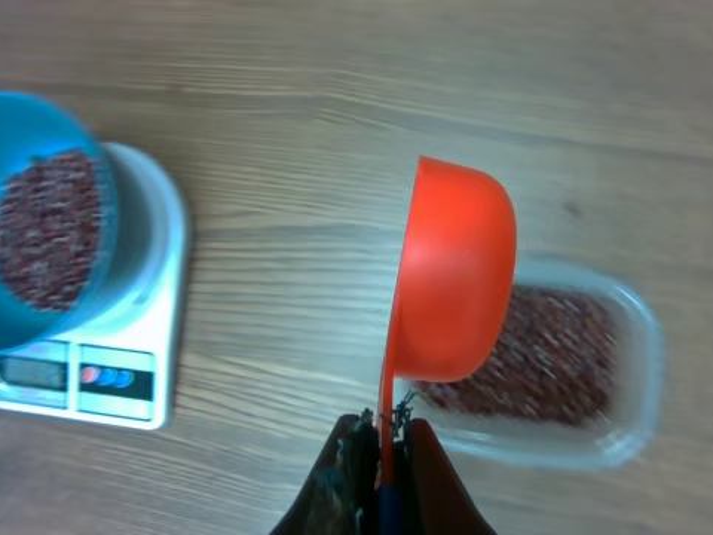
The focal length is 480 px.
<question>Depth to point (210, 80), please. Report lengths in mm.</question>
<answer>about 412mm</answer>
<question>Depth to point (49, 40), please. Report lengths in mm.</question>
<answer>about 446mm</answer>
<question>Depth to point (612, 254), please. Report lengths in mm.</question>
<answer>about 340mm</answer>
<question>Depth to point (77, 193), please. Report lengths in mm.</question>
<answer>about 369mm</answer>
